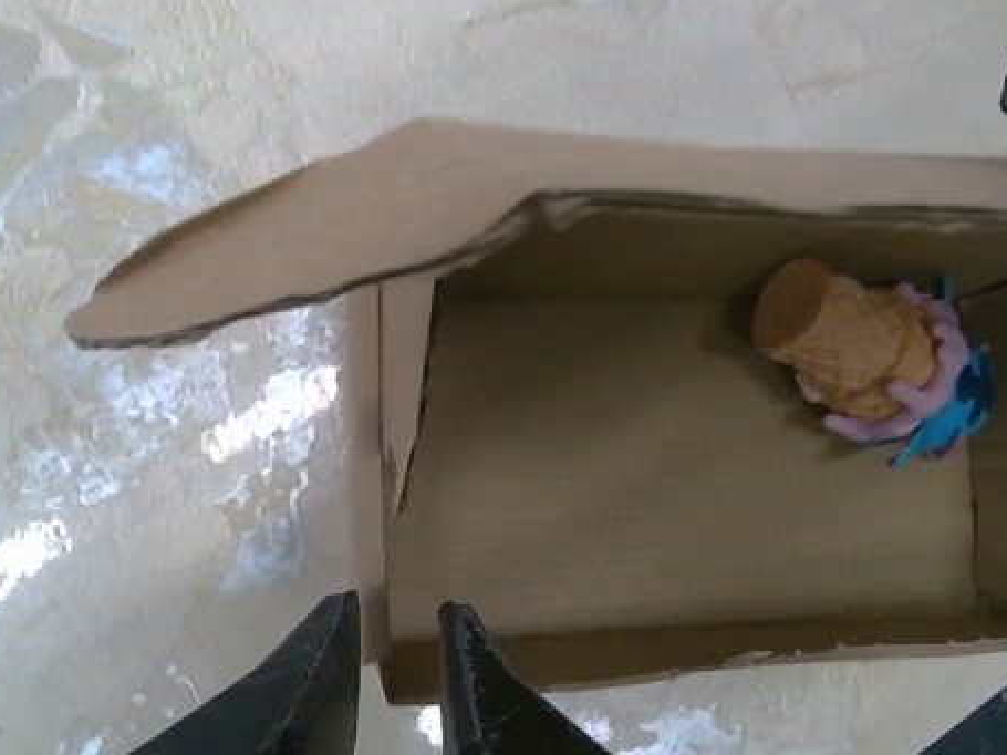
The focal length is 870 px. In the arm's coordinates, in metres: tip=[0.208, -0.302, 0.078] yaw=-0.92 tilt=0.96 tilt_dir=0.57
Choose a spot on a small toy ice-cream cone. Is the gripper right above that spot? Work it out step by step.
Small toy ice-cream cone: pixel (846, 337)
Spot straight below the gripper: (375, 608)
Offset right in the image ≈ 0.112 m
Offset up in the image ≈ 0.066 m
Image right, in the arm's axes = (cos(yaw), sin(yaw)) = (cos(-0.92), sin(-0.92)) = (0.606, -0.796)
Image up, in the arm's axes = (-sin(yaw), cos(yaw)) = (0.796, 0.606)
Move = offset right * image right + offset up * image up = 0.112 * (0.606, -0.796) + 0.066 * (0.796, 0.606) = (0.120, -0.049) m
Goal = tip + move = (0.208, -0.302) + (0.120, -0.049) = (0.328, -0.351) m
Distance to move = sqrt(0.120^2 + (-0.049)^2) = 0.130 m
Lined up (within 0.02 m)? 0.130 >= 0.02, so no
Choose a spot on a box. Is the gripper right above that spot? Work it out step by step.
Box: pixel (587, 461)
Spot straight below the gripper: (375, 608)
Offset right in the image ≈ 0.055 m
Offset up in the image ≈ 0.038 m
Image right, in the arm's axes = (cos(yaw), sin(yaw)) = (cos(-0.92), sin(-0.92)) = (0.606, -0.796)
Image up, in the arm's axes = (-sin(yaw), cos(yaw)) = (0.796, 0.606)
Move = offset right * image right + offset up * image up = 0.055 * (0.606, -0.796) + 0.038 * (0.796, 0.606) = (0.064, -0.021) m
Goal = tip + move = (0.208, -0.302) + (0.064, -0.021) = (0.272, -0.323) m
Distance to move = sqrt(0.064^2 + (-0.021)^2) = 0.067 m
Lined up (within 0.02 m)? 0.067 >= 0.02, so no
